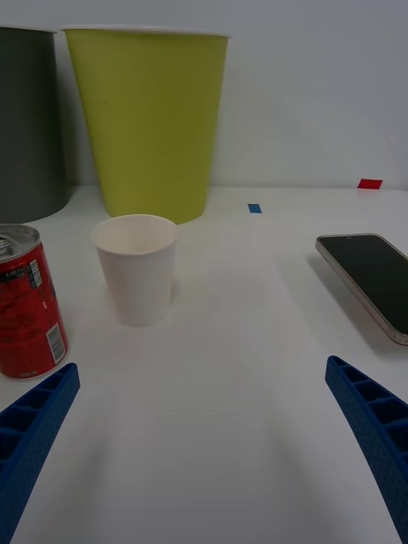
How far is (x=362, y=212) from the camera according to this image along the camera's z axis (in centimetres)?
54.3

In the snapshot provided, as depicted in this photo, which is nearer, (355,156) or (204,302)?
(204,302)

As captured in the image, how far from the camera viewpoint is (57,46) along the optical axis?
0.483 metres

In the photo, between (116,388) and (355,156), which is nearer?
(116,388)

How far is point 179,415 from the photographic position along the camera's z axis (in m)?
0.228

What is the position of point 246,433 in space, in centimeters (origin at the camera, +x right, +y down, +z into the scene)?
(2.8, 10.5, 21.8)

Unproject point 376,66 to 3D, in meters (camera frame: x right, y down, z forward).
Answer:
(0.277, -0.328, 0.524)

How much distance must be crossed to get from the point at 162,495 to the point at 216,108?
423mm

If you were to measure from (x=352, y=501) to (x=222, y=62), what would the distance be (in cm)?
44.3

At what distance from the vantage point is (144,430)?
0.217 meters

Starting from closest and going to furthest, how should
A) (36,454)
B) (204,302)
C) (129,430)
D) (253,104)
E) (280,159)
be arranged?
1. (36,454)
2. (129,430)
3. (204,302)
4. (253,104)
5. (280,159)

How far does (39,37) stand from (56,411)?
434 millimetres

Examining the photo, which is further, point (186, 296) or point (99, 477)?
point (186, 296)

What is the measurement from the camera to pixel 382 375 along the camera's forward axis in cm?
26.1

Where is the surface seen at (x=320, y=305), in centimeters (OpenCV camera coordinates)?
(11.7, 3.3, 33.3)

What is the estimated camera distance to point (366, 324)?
1.023ft

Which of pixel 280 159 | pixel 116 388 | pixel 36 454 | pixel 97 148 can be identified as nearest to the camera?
pixel 36 454

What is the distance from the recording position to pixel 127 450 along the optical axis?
206 millimetres

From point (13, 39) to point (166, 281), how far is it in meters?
0.318

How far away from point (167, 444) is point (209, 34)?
1.283 feet

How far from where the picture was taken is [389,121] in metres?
0.574

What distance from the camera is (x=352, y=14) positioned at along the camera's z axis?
48.4cm

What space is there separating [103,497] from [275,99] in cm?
57.5
